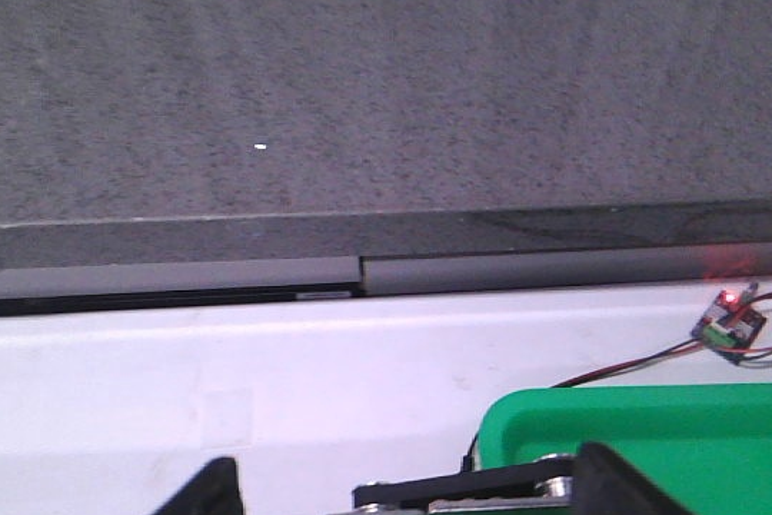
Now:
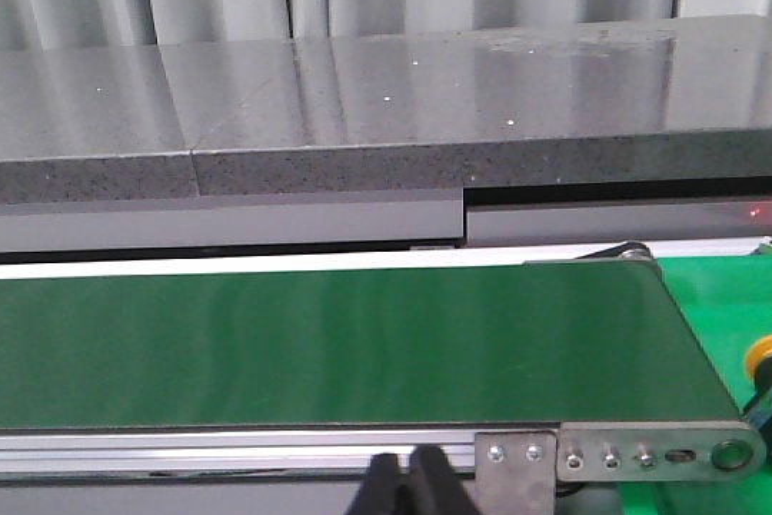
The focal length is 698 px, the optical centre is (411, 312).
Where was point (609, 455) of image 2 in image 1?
out of view
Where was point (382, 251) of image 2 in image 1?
[259, 300]
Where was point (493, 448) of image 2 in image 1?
out of view
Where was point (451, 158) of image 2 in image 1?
[338, 228]
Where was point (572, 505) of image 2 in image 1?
out of view
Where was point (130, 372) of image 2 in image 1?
out of view
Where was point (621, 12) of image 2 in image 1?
out of view
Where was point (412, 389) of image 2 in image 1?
out of view
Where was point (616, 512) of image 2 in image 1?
out of view
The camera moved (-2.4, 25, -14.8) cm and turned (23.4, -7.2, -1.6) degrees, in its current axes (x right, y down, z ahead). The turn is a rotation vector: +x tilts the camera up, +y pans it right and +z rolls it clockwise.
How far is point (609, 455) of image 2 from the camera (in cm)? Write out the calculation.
Match in image 1: out of view, so can't triangulate
Depth ≈ 28.4 cm
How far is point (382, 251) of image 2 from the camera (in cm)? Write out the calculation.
Match in image 1: (259, 300)
Lens distortion: small
Corrected for the turn = (259, 300) rotated by (-23.4, 7.2, 1.6) degrees = (338, 594)
Parallax in y = 594 - 251 = 343 px
Pixels from centre = 594 - 312 = 282 px
Depth = (focal length * move down - pixels from centre * move ahead) / parallax = (698 * 25 - 282 * (-14.8)) / 343 = (17450 - (-4173.6)) / 343 = 21623.6 / 343 = 63.0 cm
